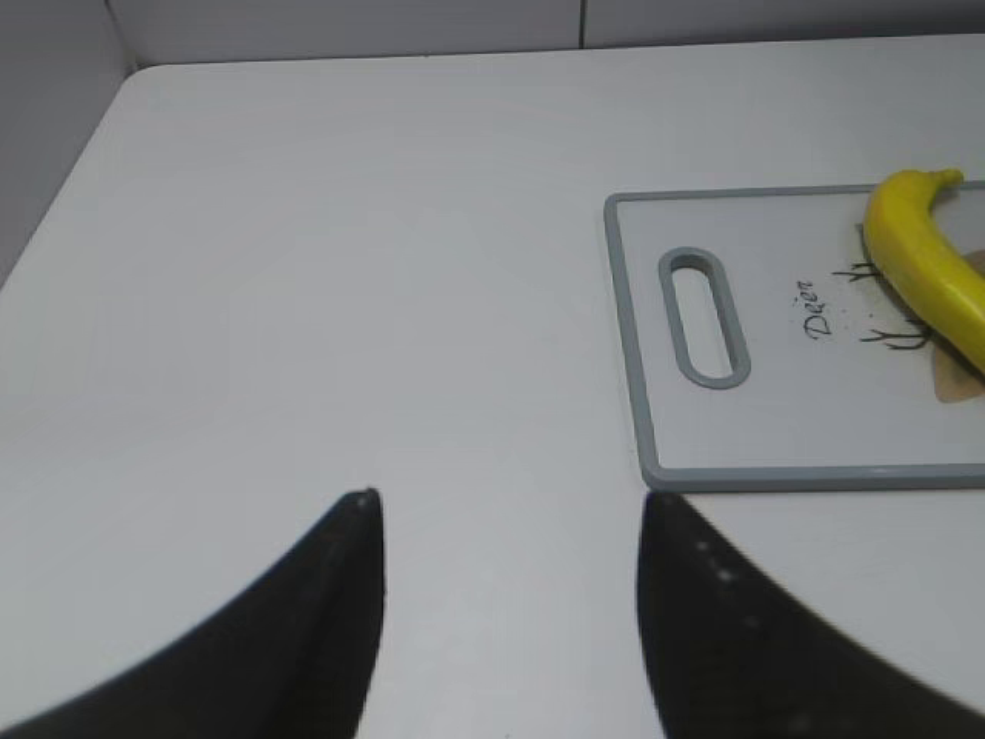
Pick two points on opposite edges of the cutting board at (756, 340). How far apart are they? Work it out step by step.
Physical size ≈ 17.2 cm
Edge pixels: (624, 345), (935, 335)
Size in the image = √((935 - 624)² + (345 - 335)²) = 311 px
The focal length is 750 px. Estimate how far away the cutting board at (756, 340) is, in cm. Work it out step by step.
Depth = focal length · physical size / size in the image = 750 · 17.2 / 311 = 41.5 cm
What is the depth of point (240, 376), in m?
0.438
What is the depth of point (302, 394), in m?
0.427
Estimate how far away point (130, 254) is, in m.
0.511
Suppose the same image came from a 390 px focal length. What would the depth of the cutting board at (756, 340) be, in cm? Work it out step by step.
Depth = focal length · physical size / size in the image = 390 · 17.2 / 311 = 21.6 cm
